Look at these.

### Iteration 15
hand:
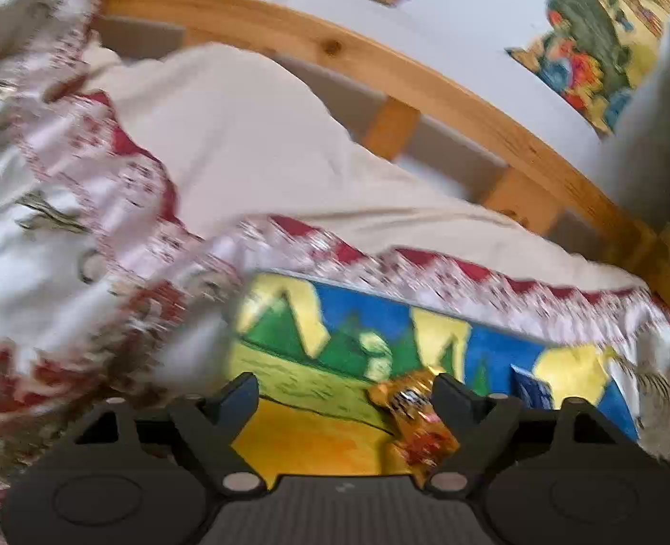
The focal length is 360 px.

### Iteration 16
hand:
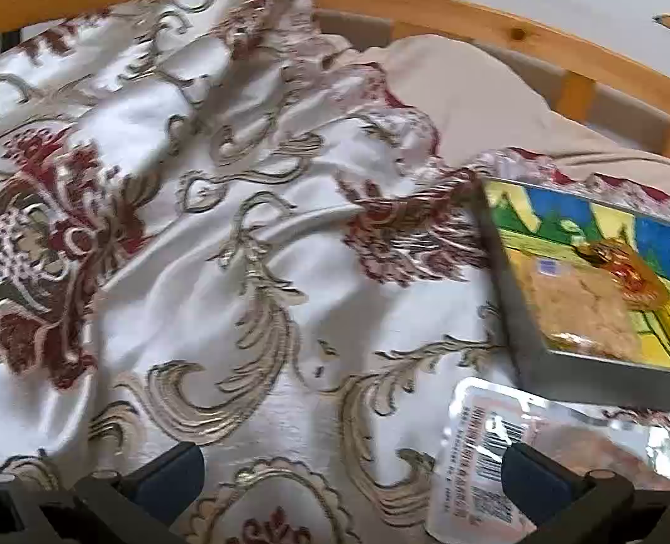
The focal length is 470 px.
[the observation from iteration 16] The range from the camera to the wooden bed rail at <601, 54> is 535 mm.
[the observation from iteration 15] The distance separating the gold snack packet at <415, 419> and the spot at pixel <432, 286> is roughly 132 mm.
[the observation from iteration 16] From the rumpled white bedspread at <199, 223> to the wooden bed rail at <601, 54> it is 603 mm.
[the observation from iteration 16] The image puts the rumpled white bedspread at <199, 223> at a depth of 254 mm.
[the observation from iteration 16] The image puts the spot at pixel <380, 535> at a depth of 154 mm.
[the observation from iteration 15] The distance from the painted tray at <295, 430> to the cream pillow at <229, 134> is 254 mm.
